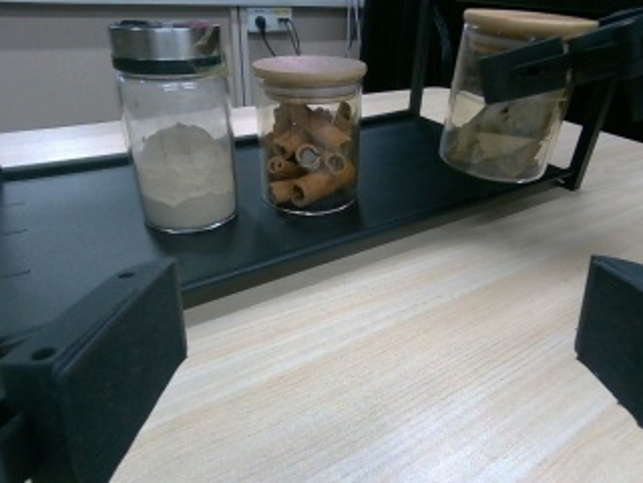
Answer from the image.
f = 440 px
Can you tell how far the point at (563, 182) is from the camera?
14.9 inches
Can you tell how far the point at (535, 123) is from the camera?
9.9 inches
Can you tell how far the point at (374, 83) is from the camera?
61.4 inches
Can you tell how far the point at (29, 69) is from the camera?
57.3 inches
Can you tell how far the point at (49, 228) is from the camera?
11.1 inches
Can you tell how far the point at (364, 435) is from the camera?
6.2 inches
